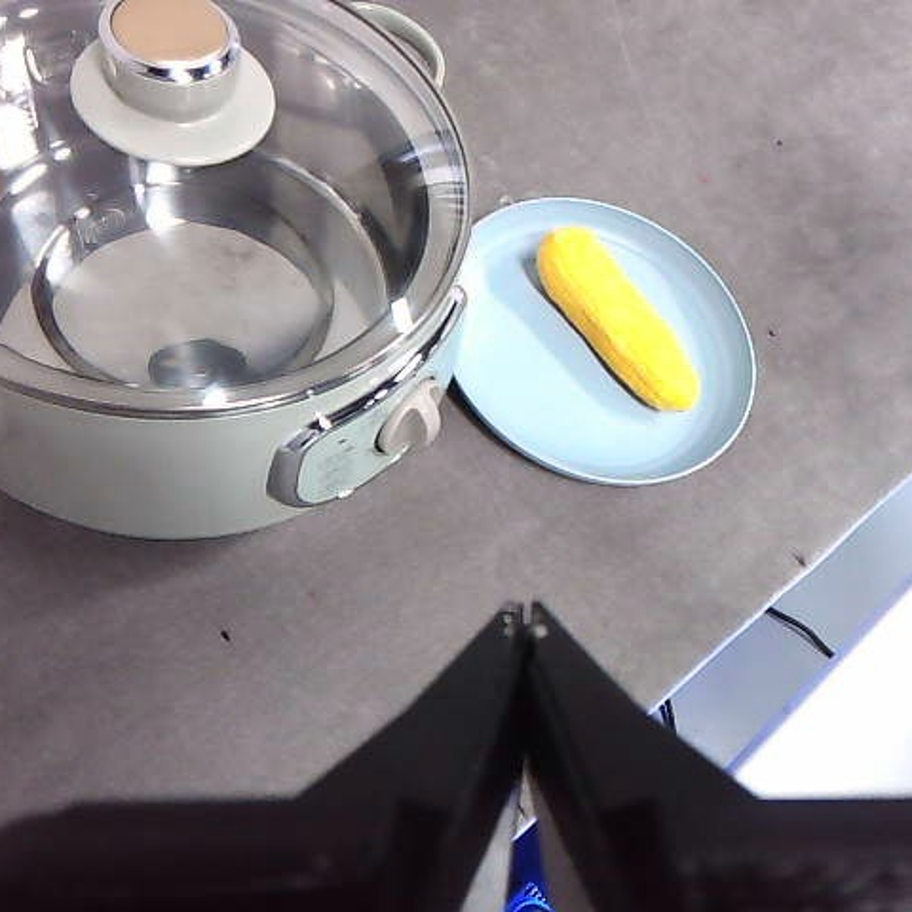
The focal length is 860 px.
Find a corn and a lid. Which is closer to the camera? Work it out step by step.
Corn: pixel (591, 289), depth ≈ 50.8 cm
Lid: pixel (101, 274), depth ≈ 43.0 cm
Comparison: 43.0 < 50.8
Closer: lid
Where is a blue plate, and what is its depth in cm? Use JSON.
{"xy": [529, 375], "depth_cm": 50.5}
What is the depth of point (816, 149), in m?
0.68
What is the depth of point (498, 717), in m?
0.10
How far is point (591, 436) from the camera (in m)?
0.50
